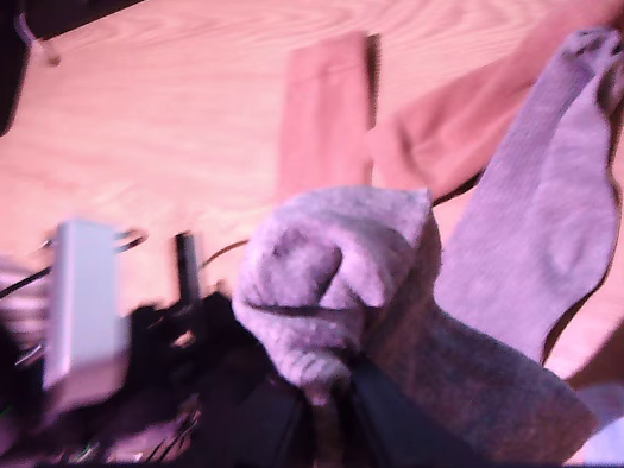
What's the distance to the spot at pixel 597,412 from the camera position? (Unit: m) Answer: Approx. 0.250 m.
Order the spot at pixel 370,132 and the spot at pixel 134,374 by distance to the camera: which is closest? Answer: The spot at pixel 134,374.
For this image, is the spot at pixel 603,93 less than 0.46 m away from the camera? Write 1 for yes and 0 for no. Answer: 1
